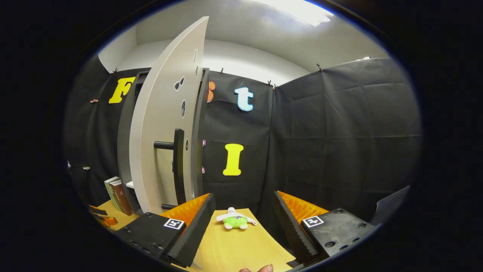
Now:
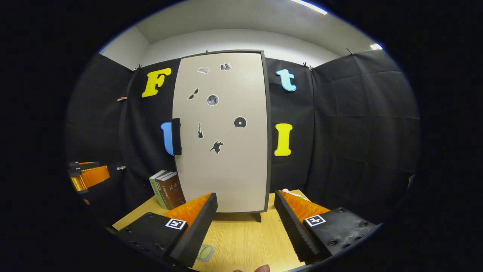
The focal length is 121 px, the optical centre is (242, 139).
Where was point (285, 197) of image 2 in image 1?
on the gripper
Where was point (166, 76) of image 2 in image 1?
[131, 85]
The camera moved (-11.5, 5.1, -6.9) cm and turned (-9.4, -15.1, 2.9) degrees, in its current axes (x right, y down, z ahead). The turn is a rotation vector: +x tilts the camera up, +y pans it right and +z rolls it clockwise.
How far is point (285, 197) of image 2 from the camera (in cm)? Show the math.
Match in image 1: it moves with the camera, so can't triangulate
Depth ≈ 11.8 cm
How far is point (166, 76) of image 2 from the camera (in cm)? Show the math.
Match in image 1: (131, 85)
Lens distortion: too large to triangulate
Depth ≈ 73.7 cm
